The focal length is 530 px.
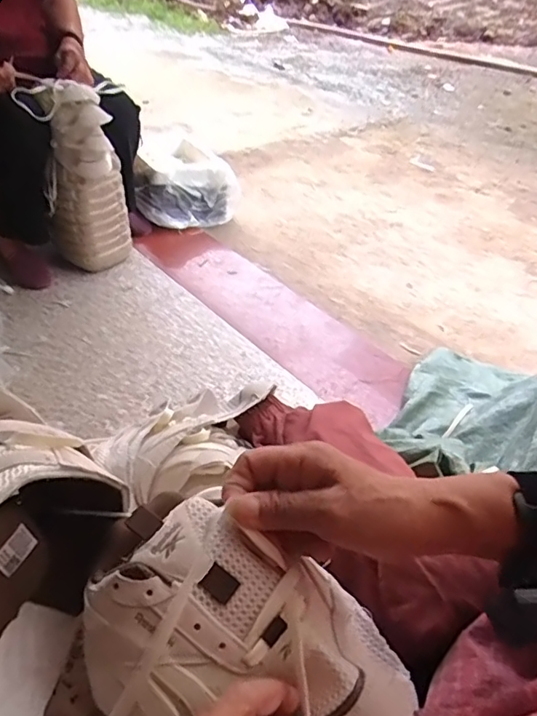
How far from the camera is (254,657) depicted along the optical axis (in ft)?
0.955

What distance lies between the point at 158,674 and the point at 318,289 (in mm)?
1262

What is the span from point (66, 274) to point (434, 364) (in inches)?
39.05

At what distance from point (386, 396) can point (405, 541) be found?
33.47 inches

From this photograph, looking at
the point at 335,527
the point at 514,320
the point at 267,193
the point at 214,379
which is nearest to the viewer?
the point at 335,527

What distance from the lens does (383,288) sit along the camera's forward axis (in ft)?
4.949

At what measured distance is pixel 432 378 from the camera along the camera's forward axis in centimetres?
113.9

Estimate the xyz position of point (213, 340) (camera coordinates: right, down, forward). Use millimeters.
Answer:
(-130, -42, 1250)

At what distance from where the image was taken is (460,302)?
5.015ft

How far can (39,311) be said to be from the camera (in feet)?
4.336

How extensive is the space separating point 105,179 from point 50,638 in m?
1.184

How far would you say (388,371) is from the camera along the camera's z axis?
120.2 cm

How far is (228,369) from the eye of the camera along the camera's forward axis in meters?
1.172

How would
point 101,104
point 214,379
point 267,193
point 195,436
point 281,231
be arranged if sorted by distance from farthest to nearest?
point 267,193 > point 281,231 > point 101,104 > point 214,379 > point 195,436

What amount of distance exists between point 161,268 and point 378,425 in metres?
0.767

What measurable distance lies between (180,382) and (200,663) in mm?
881

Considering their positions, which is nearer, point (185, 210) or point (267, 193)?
point (185, 210)

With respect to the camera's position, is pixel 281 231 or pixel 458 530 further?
pixel 281 231

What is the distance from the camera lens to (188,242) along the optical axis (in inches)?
62.48

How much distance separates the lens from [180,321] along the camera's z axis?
51.29 inches

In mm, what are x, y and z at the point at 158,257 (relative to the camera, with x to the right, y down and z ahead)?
(-318, -288, 1523)

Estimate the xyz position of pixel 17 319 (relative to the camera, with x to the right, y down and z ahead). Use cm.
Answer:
(-61.6, -9.4, 129.8)

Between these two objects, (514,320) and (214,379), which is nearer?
(214,379)
